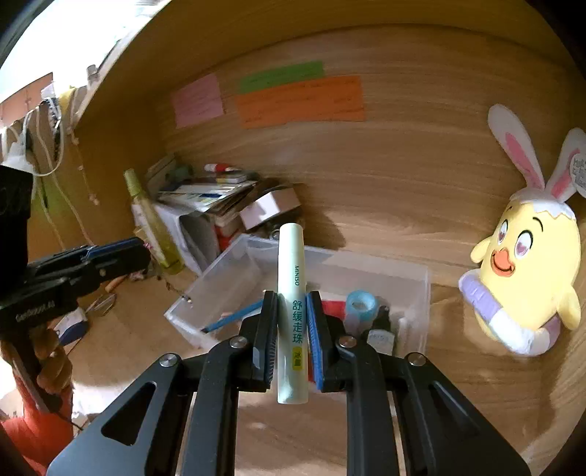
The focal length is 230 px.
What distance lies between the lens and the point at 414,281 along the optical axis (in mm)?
234

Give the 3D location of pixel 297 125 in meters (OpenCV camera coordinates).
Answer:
(0.014, -0.176, 0.305)

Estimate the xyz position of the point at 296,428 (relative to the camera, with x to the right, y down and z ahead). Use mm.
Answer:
(8, 185, 172)

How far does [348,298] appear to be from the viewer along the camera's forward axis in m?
0.273

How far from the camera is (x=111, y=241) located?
1.296 feet

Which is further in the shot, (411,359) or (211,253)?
(211,253)

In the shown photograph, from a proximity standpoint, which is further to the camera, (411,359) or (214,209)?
(214,209)

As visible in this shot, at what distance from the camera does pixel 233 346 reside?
2.97 inches

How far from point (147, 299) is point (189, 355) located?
17.1 cm

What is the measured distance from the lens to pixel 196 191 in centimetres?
34.9

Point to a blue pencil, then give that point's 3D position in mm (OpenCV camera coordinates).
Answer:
(234, 316), at (-70, 94, 277)

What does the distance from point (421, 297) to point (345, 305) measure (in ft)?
0.334

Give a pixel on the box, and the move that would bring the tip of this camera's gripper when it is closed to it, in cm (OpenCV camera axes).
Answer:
[366,269], offset (9.2, -0.6, 12.9)

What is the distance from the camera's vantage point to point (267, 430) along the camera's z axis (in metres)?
0.173

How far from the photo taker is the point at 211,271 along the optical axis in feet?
0.912

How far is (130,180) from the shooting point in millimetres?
303

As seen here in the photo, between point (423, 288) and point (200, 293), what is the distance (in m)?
0.261

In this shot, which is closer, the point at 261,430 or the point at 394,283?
the point at 261,430

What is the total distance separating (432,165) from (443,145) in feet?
0.108

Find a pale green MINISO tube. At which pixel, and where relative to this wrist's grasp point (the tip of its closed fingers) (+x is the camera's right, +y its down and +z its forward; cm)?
(291,278), offset (0.0, -1.7, -0.5)
